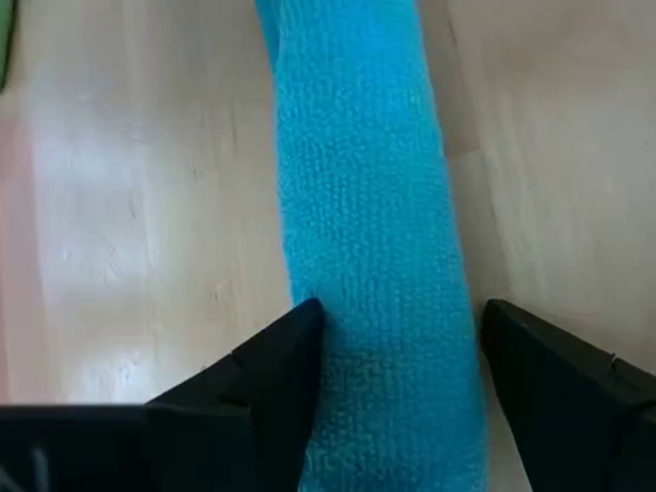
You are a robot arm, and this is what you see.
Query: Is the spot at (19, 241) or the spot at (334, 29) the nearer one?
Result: Should be the spot at (334, 29).
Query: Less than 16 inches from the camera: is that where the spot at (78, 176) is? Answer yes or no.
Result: yes
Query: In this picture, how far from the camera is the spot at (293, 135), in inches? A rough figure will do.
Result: I'd estimate 4 inches.
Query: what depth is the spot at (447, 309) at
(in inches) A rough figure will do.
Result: 4 inches.
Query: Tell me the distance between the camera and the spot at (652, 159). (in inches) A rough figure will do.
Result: Depth: 3 inches.
